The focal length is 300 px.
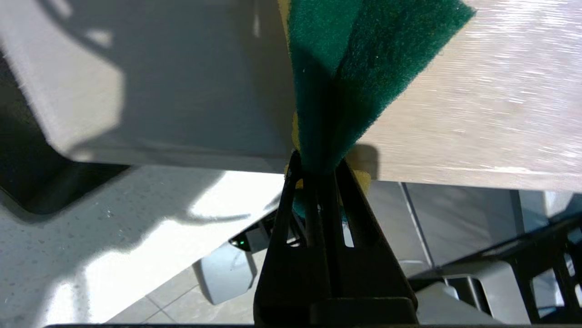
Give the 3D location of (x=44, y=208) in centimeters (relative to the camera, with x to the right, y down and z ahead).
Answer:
(-19.4, 3.1, 22.7)

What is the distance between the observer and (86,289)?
240 mm

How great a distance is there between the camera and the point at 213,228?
10.33 inches

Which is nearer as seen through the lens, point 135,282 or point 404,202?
point 135,282

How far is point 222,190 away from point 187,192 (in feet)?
0.093

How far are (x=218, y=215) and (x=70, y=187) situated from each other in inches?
4.79

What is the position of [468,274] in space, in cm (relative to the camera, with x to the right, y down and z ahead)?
(22.6, 13.6, 37.7)

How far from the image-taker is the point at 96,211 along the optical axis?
226 mm

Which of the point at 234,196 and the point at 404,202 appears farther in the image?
the point at 404,202

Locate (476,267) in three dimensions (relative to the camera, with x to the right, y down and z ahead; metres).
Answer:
(0.244, 0.131, 0.389)

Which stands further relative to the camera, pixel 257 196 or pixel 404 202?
pixel 404 202

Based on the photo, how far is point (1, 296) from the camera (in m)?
0.221

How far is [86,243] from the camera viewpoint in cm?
23.0

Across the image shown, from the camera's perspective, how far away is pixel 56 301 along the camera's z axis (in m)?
0.235

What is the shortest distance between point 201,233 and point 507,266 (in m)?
0.388

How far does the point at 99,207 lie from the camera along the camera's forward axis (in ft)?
0.742

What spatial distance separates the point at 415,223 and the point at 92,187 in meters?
0.916

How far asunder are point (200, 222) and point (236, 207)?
34 mm

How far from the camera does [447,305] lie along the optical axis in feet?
1.130

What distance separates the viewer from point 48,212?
0.224 meters

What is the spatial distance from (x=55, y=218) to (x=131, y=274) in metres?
0.073
